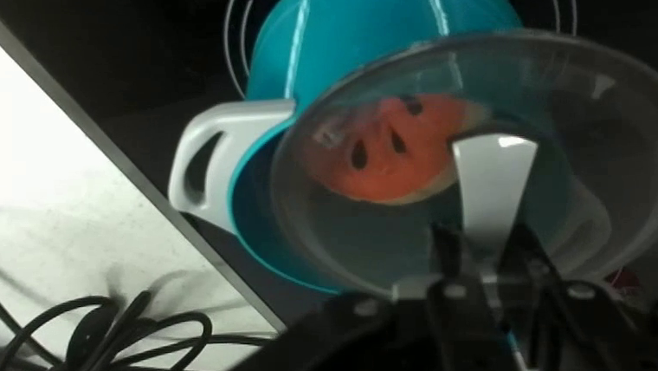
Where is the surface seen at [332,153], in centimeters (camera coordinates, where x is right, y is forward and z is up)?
(0.1, 15.7, 0.8)

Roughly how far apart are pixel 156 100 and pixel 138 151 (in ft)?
0.13

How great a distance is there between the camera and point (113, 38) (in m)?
0.27

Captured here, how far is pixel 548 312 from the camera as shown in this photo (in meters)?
0.12

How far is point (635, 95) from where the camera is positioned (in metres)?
0.14

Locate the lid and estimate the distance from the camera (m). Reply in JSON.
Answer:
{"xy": [635, 131], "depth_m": 0.147}

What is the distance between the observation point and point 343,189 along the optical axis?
0.545 feet

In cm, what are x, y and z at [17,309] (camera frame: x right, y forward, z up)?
(-22.0, 46.2, -8.8)

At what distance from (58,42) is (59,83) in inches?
0.99

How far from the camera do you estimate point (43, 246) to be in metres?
0.40

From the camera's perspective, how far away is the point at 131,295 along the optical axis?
17.42 inches

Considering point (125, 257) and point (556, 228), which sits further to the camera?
point (125, 257)

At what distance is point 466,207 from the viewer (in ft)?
0.50

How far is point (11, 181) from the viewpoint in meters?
0.35

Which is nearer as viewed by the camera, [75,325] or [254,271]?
[254,271]

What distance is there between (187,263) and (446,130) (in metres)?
0.29

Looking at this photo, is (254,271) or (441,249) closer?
(441,249)

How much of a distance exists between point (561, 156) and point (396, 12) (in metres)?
0.07
